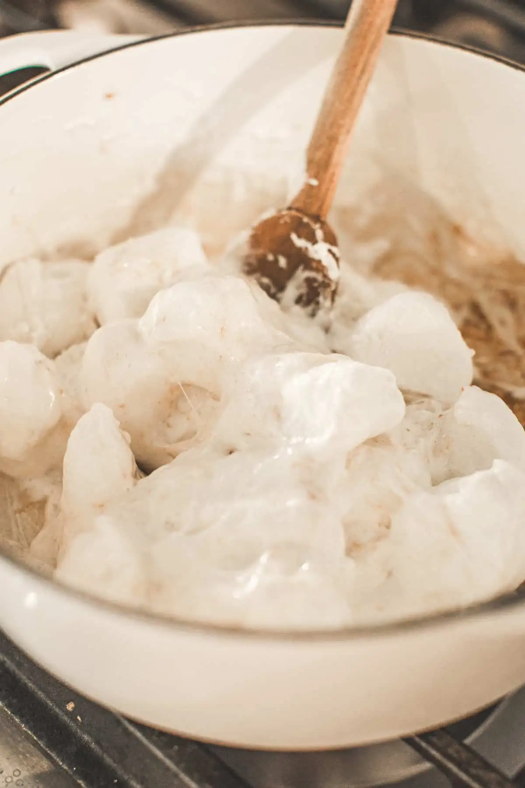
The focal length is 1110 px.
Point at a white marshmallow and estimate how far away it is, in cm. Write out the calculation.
Location: (415, 346)
Opposite edges: (366, 314), (471, 381)
Apparent size = sqrt((471 - 366)^2 + (381 - 314)^2) = 125 px
Actual size: about 4.5 cm
Depth = focal length * actual size / apparent size = 1110 * 4.5 / 125 = 40.0 cm
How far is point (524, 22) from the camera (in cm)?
43.1
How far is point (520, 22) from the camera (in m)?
0.43
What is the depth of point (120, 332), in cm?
38.3
